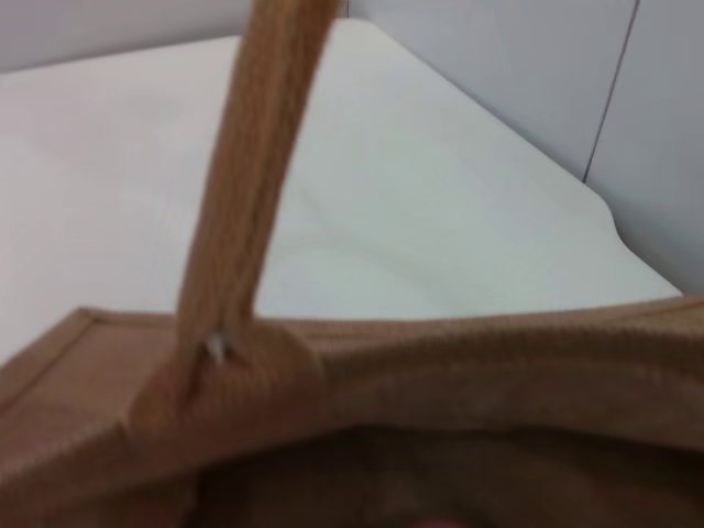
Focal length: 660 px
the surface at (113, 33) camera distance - 0.63 m
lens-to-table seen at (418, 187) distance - 0.48 m
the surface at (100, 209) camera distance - 0.44 m
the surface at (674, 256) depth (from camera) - 0.44 m
